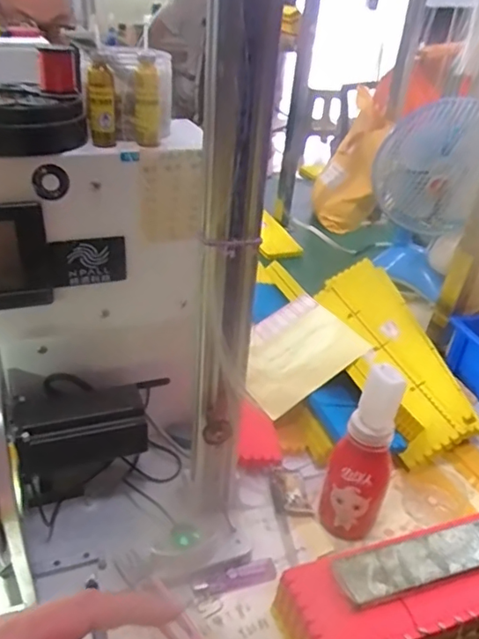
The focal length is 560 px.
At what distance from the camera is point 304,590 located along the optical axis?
433mm

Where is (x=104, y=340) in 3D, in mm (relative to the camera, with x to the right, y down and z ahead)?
(-124, 19, 507)

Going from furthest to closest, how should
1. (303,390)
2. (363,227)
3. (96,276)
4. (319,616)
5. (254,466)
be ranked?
(363,227)
(303,390)
(254,466)
(96,276)
(319,616)

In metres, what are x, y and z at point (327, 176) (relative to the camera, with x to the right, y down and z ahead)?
(0.229, -0.370, 1.470)

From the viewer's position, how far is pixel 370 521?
1.817 ft

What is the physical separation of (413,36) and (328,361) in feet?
3.248

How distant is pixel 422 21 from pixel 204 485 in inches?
48.54

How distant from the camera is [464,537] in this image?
0.480 metres

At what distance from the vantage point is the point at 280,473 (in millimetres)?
604

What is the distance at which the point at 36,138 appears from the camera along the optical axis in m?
0.392

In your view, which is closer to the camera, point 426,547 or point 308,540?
point 426,547

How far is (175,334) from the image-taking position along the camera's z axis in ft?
1.750

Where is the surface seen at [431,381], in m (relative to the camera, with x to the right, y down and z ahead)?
(0.241, 0.078, 0.704)

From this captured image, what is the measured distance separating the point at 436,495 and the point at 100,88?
51.4 cm

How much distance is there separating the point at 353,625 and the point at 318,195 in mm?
1179

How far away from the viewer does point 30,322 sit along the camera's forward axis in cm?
46.5

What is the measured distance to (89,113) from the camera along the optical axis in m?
0.425

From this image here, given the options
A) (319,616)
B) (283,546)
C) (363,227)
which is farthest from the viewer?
(363,227)

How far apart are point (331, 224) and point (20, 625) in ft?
3.971

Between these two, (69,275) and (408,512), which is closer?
(69,275)

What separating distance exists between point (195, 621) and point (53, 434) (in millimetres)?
201

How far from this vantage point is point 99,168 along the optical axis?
42.0cm

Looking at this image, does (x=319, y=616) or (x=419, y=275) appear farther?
(x=419, y=275)
